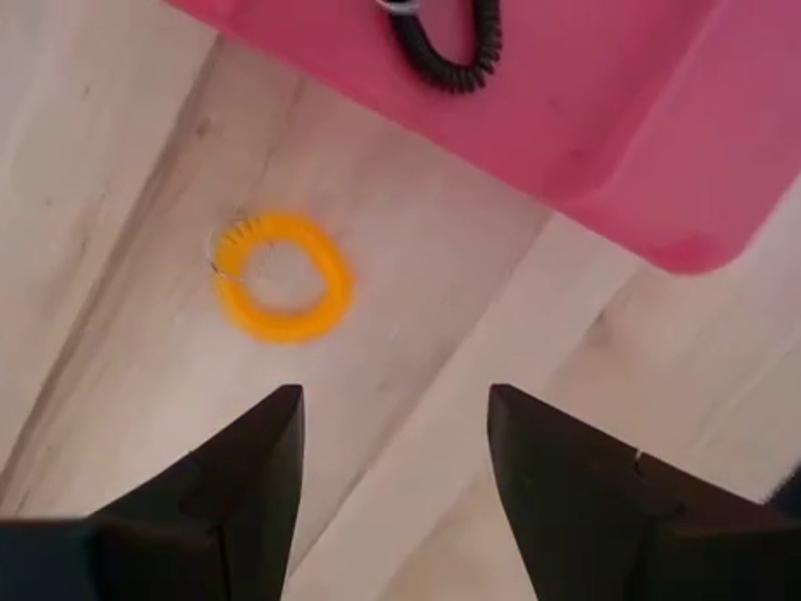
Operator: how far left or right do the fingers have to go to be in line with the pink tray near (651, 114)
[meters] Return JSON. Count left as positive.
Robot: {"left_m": -0.104}
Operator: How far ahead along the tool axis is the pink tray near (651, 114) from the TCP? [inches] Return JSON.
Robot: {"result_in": 5.0}
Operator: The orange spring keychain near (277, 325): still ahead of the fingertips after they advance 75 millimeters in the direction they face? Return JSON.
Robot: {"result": true}
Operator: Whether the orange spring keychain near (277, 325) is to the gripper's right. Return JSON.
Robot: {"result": false}
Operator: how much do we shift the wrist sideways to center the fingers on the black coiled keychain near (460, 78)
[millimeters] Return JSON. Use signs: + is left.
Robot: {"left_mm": -28}
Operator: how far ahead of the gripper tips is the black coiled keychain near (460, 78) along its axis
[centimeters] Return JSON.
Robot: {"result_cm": 11.4}
